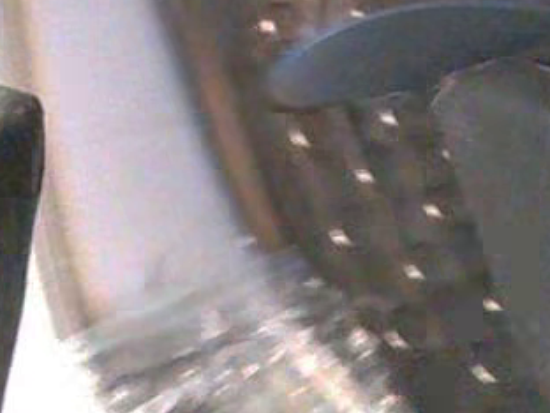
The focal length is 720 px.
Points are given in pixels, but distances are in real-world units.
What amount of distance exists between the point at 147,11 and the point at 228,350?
0.402ft

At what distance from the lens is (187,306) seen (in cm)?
23.9

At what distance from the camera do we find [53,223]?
0.229m

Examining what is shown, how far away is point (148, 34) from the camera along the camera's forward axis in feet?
0.829

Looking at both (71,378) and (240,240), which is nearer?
(71,378)

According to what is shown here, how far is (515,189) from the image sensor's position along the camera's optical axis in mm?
87

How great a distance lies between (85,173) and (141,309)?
0.049 m

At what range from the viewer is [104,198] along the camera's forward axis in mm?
238

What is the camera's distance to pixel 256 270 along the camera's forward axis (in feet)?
0.850

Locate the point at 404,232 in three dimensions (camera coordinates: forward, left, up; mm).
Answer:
(310, -54, -10)

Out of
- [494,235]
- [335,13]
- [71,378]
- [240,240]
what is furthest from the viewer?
[335,13]

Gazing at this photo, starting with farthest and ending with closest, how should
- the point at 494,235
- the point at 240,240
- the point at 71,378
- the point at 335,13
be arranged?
the point at 335,13, the point at 240,240, the point at 71,378, the point at 494,235

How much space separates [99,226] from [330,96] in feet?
0.403

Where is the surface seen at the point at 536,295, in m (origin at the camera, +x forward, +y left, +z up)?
(0.085, -0.029, -0.010)

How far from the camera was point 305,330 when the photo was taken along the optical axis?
0.244 meters

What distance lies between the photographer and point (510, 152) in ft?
0.285

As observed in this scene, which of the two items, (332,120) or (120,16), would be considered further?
(332,120)

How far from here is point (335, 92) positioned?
1.016 ft

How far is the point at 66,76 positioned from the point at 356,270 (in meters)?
0.138

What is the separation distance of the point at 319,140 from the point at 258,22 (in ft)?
0.185

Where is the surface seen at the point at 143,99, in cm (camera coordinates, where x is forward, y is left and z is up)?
(25.0, 4.7, 3.8)

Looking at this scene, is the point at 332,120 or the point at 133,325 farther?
the point at 332,120

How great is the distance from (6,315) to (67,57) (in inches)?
6.92
